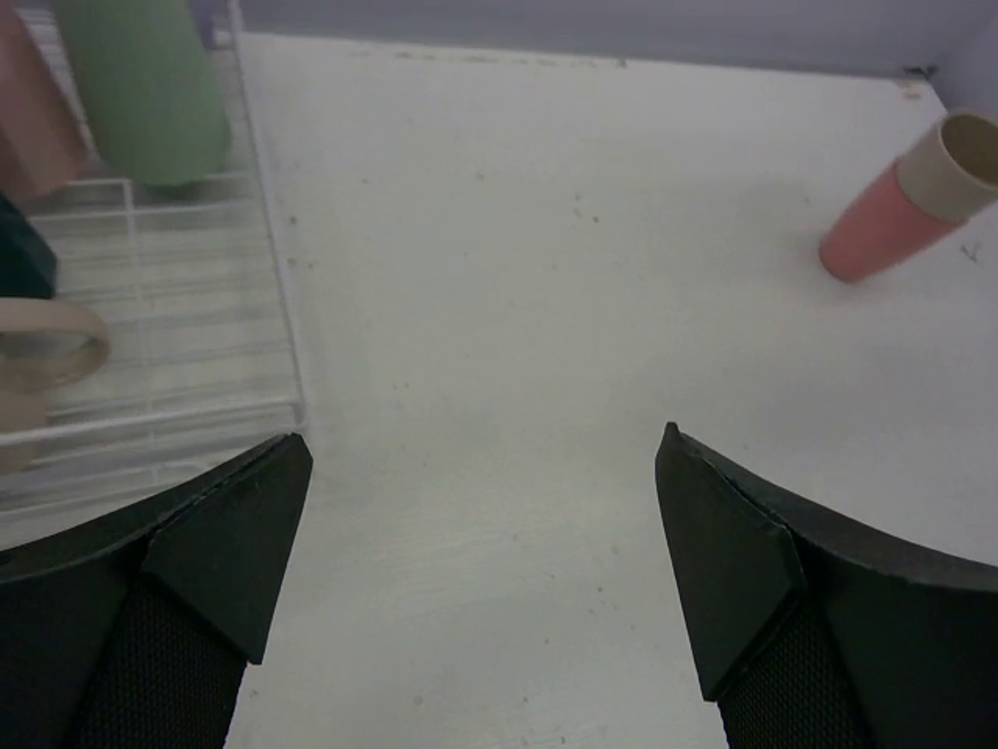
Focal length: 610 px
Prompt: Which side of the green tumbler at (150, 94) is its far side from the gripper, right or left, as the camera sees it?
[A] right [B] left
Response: B

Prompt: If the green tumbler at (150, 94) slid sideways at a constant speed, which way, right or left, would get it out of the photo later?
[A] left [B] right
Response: B

